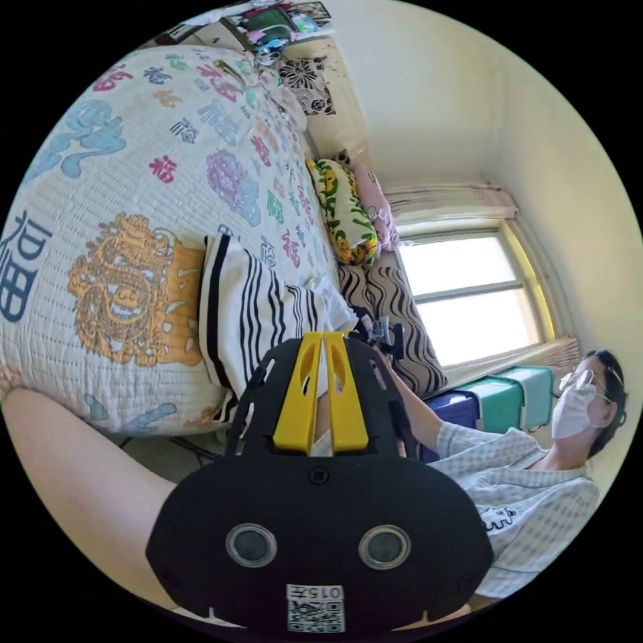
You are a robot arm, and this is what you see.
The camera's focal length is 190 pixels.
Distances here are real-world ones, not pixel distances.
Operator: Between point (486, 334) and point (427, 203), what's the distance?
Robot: approximately 1.66 meters
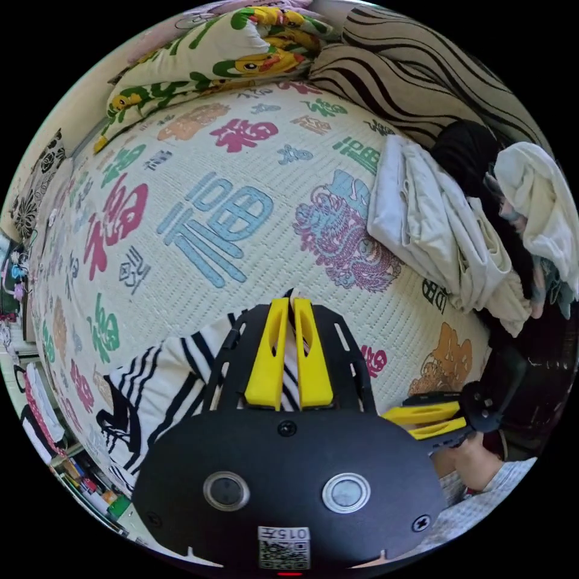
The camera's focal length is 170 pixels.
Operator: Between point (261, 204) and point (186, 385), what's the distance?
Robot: approximately 0.25 meters
